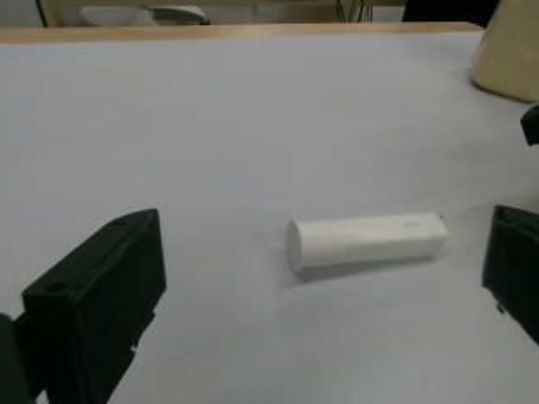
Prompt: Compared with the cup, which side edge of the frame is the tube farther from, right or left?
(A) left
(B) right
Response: (B) right

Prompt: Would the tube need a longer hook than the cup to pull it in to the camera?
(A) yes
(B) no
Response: (B) no

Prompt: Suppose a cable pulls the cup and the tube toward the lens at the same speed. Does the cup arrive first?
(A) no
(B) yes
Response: (A) no

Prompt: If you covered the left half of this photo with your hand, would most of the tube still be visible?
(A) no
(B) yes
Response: (B) yes

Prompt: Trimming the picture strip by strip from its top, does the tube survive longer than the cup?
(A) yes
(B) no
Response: (A) yes

